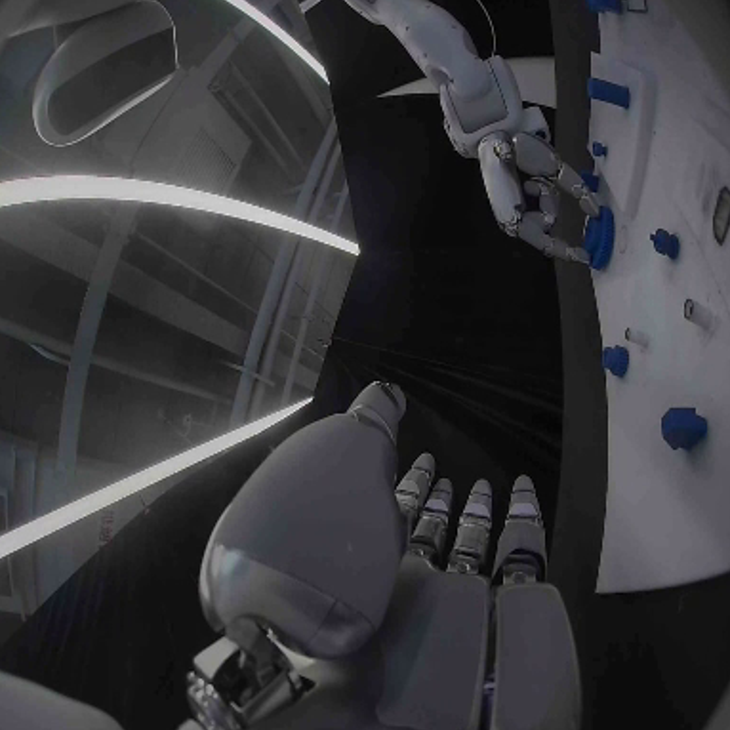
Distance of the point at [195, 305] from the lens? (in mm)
About 1866 millimetres from the camera.
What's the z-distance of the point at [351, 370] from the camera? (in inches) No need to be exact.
The depth is 56 inches.
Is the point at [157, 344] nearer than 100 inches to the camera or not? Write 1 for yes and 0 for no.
1
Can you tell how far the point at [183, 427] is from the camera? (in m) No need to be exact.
Its depth is about 1.88 metres.
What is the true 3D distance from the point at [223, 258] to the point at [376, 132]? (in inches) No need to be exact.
Estimated: 60 inches.
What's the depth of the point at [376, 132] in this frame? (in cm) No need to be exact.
122 centimetres, roughly.
